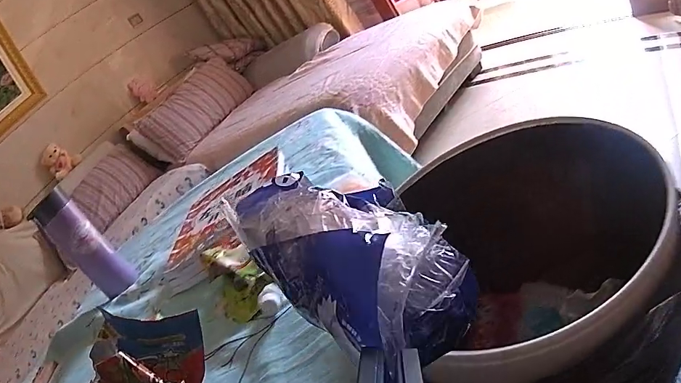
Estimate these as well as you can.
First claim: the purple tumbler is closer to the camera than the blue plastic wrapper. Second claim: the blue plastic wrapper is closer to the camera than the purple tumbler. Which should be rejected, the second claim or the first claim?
the first claim
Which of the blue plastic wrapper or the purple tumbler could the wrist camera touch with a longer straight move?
the purple tumbler
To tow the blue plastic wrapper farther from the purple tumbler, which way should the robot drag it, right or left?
right
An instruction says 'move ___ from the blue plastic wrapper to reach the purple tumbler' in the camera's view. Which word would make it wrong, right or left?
right
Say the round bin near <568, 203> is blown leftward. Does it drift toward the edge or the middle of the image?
the middle
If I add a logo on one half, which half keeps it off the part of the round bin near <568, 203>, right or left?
left
